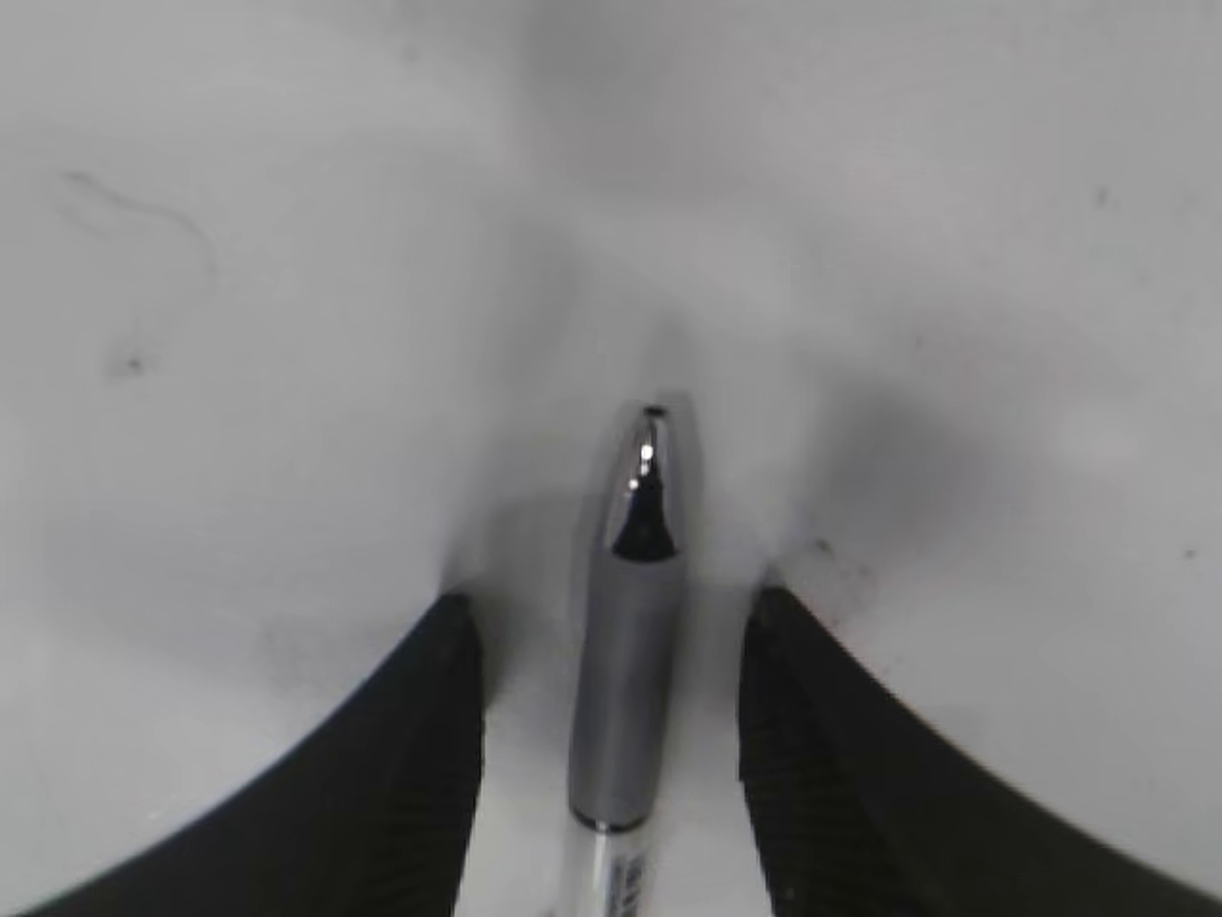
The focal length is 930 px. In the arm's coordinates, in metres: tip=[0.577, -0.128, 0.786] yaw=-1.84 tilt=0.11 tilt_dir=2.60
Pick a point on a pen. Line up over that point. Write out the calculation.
Pen: at (638, 564)
Spot straight below the gripper: (605, 619)
Gap right in the image ~ 0.004 m
Gap up in the image ~ 0.017 m
Image right, in the arm's axes = (cos(yaw), sin(yaw)) = (cos(-1.84), sin(-1.84)) = (-0.266, -0.964)
Image up, in the arm's axes = (-sin(yaw), cos(yaw)) = (0.964, -0.266)
Move = gap right * image right + gap up * image up = 0.004 * (-0.266, -0.964) + 0.017 * (0.964, -0.266) = (0.015, -0.008) m
New position = tip + move = (0.577, -0.128) + (0.015, -0.008) = (0.592, -0.136) m
Length of the move = sqrt(0.015**2 + (-0.008)**2) = 0.017 m
Already lined up (within 0.02 m)? 0.017 < 0.02, so yes
